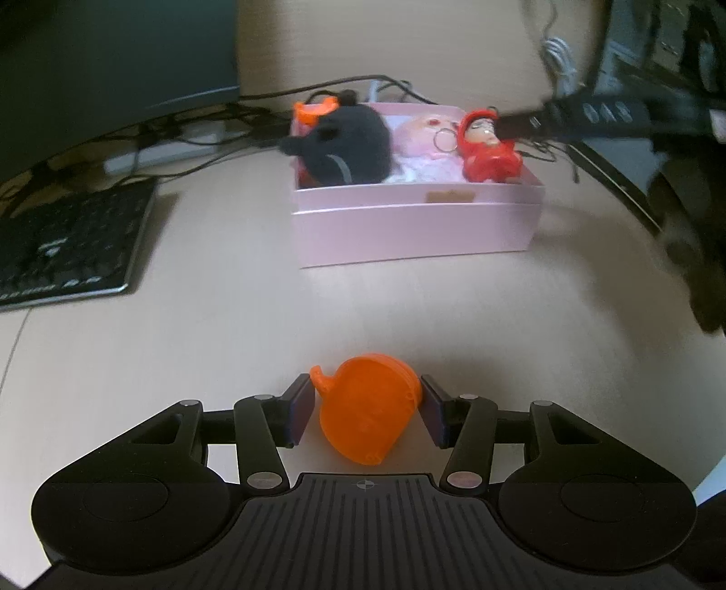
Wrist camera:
<question>what depth is pixel 359,414 at
(Unit: inches)</question>
<answer>5.3 in.</answer>
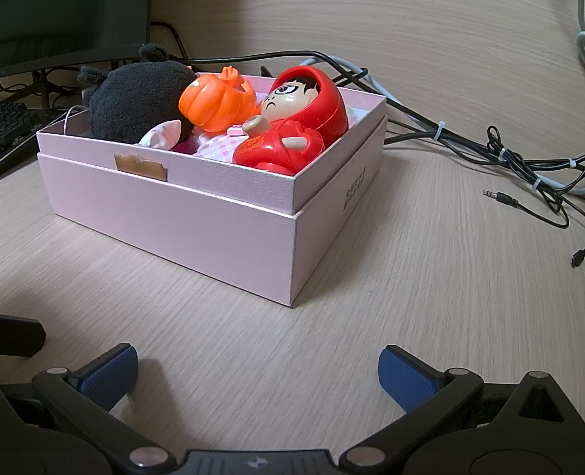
<question>what depth is pixel 500,89 at
(Unit: inches)</question>
<answer>13.2 in.</answer>
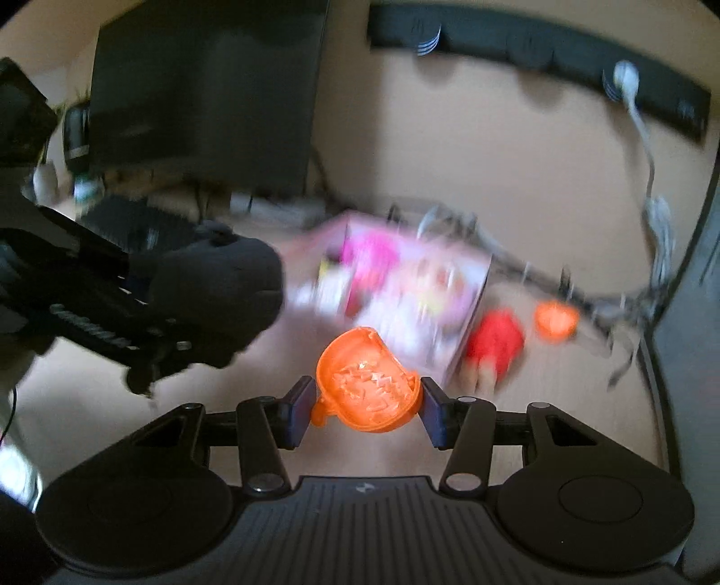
<question>what depth is pixel 537,209 at
(Unit: inches)</question>
<answer>16.3 in.</answer>
